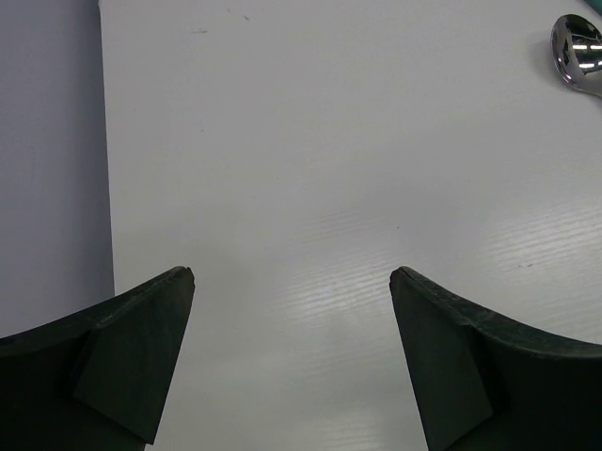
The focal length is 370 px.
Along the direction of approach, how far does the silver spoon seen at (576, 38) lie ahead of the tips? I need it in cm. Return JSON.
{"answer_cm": 21.0}
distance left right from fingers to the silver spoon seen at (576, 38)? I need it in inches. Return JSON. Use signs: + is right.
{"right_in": 8.5}
